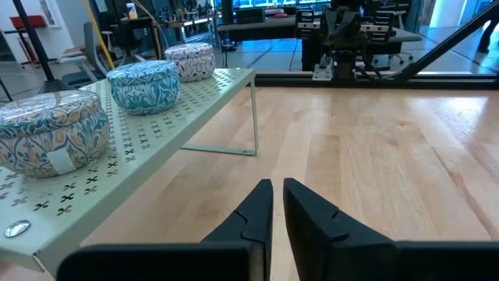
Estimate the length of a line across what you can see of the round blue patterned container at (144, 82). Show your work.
True size ~ 6.0 cm
Opposite edges: (111, 95), (179, 81)
Size in the image = sqrt((179 - 111)**2 + (95 - 81)**2) = 69 px
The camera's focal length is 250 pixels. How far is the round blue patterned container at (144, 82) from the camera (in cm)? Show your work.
Distance from the camera = focal length * true size / size in the image = 250 * 6.0 / 69 = 21.7 cm
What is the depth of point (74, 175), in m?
0.148
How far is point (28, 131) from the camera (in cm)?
13.0
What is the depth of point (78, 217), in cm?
12.0
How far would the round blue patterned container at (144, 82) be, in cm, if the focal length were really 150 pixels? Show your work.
Distance from the camera = focal length * true size / size in the image = 150 * 6.0 / 69 = 13.0 cm
